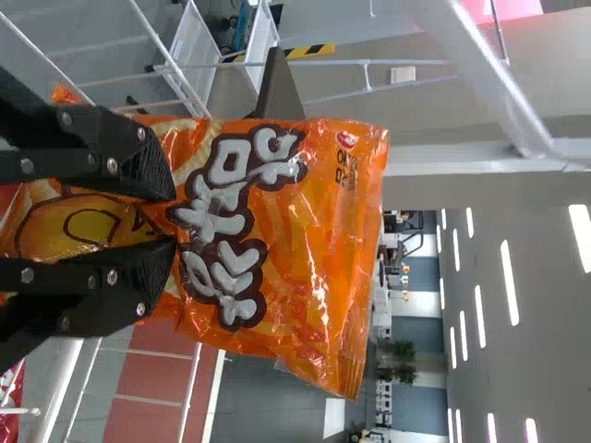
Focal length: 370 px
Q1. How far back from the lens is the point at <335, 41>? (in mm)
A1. about 2022mm

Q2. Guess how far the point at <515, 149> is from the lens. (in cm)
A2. about 23cm

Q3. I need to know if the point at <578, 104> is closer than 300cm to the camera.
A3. yes

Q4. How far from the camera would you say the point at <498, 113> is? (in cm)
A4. about 20cm

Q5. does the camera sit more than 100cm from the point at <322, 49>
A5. yes

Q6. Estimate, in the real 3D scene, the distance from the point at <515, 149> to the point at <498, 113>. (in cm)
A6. about 5cm

